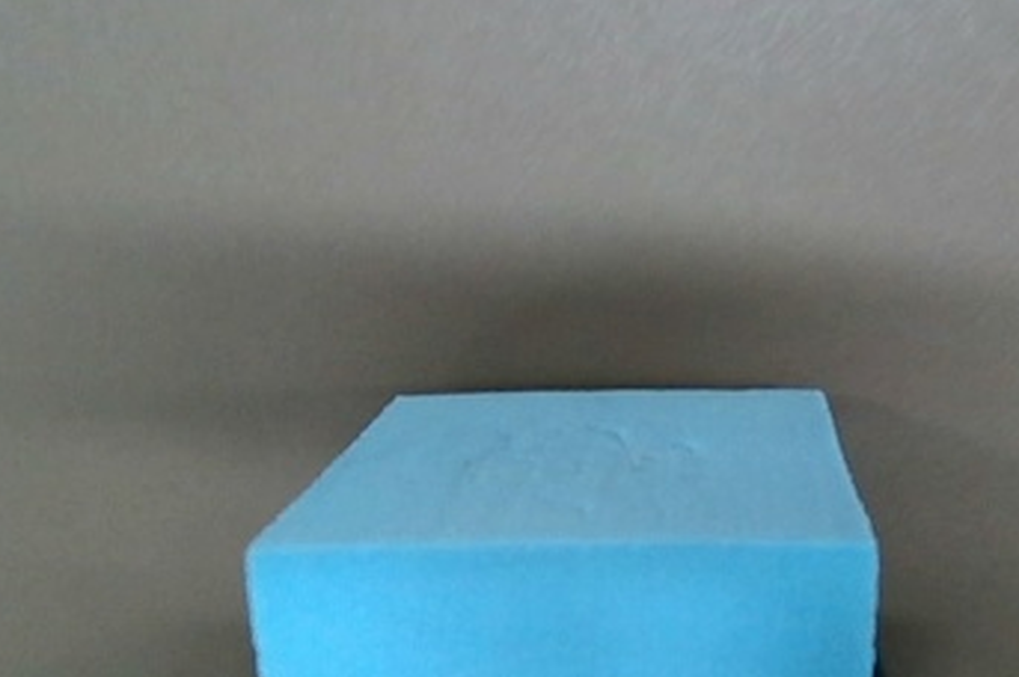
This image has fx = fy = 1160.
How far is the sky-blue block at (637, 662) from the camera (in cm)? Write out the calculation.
Physical span: about 6.0 cm
Endpoints: (259, 662), (871, 662)
Span in the image = 871 - 259 = 612 px
Distance = focal length * physical span / span in the image = 1160 * 6.0 / 612 = 11.4 cm
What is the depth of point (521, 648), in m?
0.112
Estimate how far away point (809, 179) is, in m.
0.155
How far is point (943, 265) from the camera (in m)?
0.156
